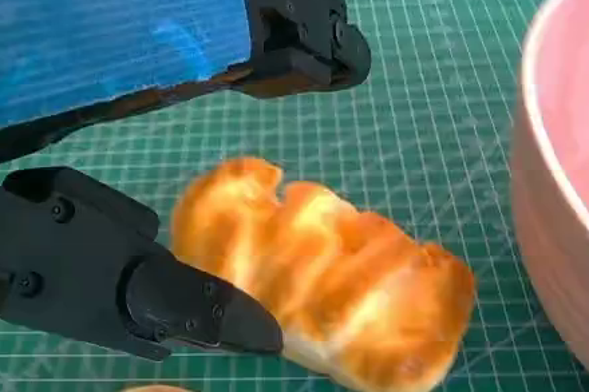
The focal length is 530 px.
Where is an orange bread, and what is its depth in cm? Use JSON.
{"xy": [370, 303], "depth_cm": 16.1}
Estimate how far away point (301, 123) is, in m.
0.266
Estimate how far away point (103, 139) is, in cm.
26.9
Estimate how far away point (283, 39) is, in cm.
10.8
